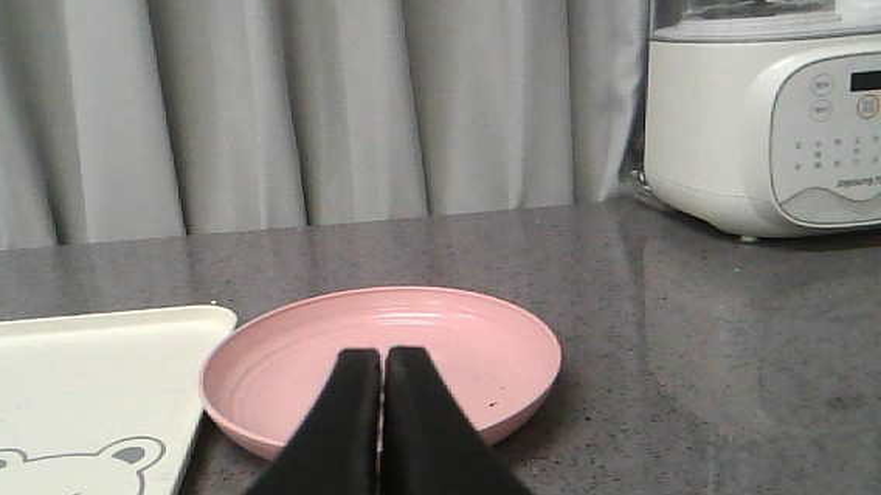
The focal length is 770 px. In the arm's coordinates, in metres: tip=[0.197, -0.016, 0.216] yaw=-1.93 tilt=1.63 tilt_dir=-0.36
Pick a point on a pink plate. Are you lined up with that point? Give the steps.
Pink plate: pixel (497, 356)
Where the gripper would land if lowered straight down: below the image
Gap right in the image: about 0.060 m
Gap up in the image: about 0.299 m
Image right, in the arm's axes = (cos(yaw), sin(yaw)) = (cos(-1.93), sin(-1.93)) = (-0.352, -0.936)
Image up, in the arm's axes = (-sin(yaw), cos(yaw)) = (0.936, -0.352)
Move = gap right * image right + gap up * image up = 0.060 * (-0.352, -0.936) + 0.299 * (0.936, -0.352) = (0.259, -0.161) m
Goal = tip + move = (0.197, -0.016) + (0.259, -0.161) = (0.456, -0.177) m
Distance to move = sqrt(0.259^2 + (-0.161)^2) = 0.305 m
Lined up (within 0.02 m)? 0.305 >= 0.02, so no
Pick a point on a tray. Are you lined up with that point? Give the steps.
Tray: pixel (41, 438)
Where the gripper would land if lowered straight down: below the image
Gap right in the image: about -0.189 m
Gap up in the image: about 0.251 m
Image right, in the arm's axes = (cos(yaw), sin(yaw)) = (cos(-1.93), sin(-1.93)) = (-0.352, -0.936)
Image up, in the arm's axes = (-sin(yaw), cos(yaw)) = (0.936, -0.352)
Move = gap right * image right + gap up * image up = -0.189 * (-0.352, -0.936) + 0.251 * (0.936, -0.352) = (0.301, 0.089) m
Goal = tip + move = (0.197, -0.016) + (0.301, 0.089) = (0.498, 0.073) m
Distance to move = sqrt(0.301^2 + 0.089^2) = 0.314 m
Lined up (within 0.02 m)? 0.314 >= 0.02, so no
